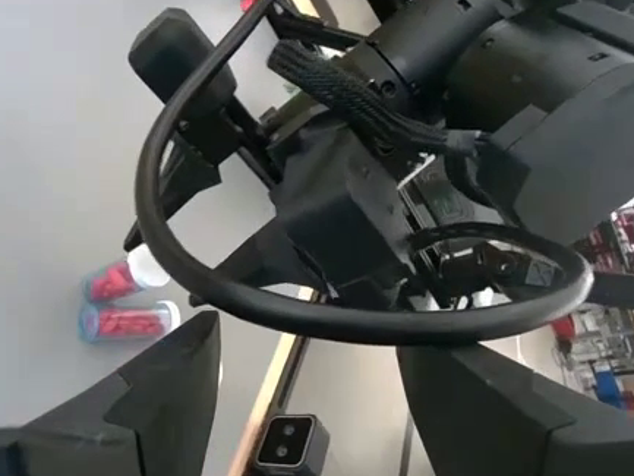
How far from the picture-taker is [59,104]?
1.024ft

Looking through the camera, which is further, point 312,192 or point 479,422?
point 312,192

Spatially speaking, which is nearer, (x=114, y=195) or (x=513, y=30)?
(x=513, y=30)

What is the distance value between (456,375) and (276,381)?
0.35 meters

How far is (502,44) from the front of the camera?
18.6cm

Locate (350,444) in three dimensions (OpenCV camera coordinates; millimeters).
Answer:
(122, 775, 1778)

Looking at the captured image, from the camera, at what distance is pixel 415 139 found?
19.6 centimetres

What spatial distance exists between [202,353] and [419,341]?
0.04 metres

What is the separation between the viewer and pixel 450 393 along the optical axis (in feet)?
0.27

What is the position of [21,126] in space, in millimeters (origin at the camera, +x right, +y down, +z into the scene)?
(-189, -71, 285)

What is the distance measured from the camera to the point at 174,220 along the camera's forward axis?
0.37 meters

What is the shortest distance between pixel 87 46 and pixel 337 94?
10.42 inches

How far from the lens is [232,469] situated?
34.8 cm

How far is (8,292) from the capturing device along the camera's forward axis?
0.25 m

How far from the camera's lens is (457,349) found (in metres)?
0.09

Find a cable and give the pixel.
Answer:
(267,308)

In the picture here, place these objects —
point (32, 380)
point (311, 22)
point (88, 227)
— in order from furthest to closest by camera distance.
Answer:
point (311, 22)
point (88, 227)
point (32, 380)

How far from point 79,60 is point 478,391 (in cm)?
36.5
